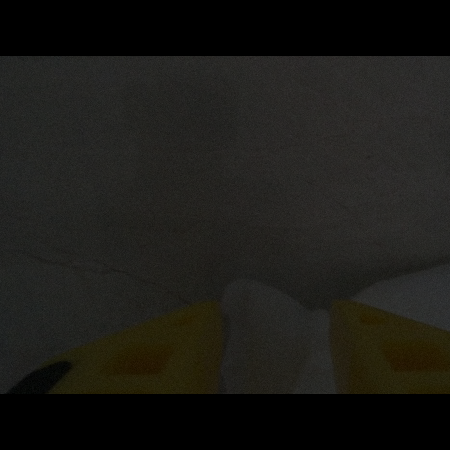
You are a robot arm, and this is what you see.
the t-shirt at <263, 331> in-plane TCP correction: left by 0.3cm, down by 1.7cm
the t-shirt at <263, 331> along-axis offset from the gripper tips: 1.2cm
